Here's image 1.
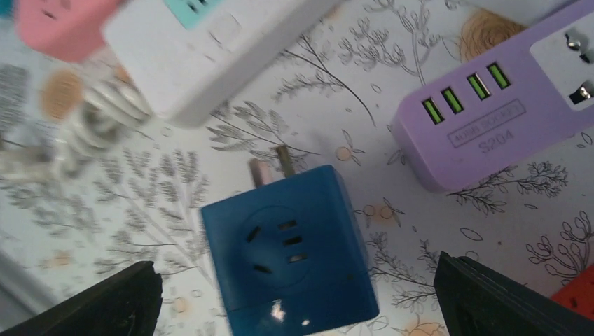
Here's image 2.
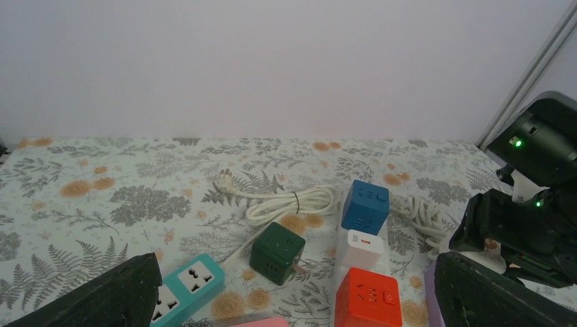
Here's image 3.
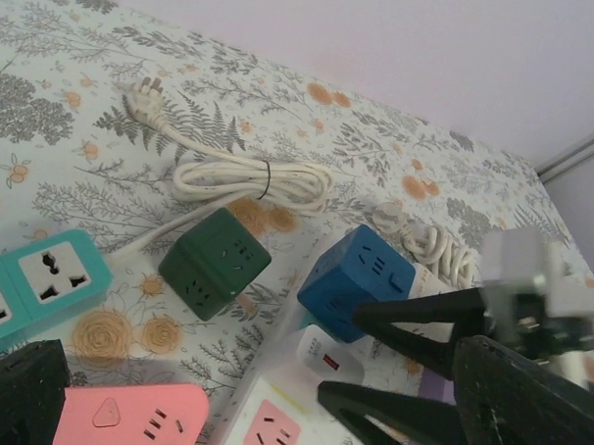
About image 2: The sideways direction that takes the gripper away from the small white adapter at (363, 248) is left.
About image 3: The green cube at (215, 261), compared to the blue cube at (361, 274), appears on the left side in the image.
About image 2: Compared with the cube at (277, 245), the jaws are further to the right in the image.
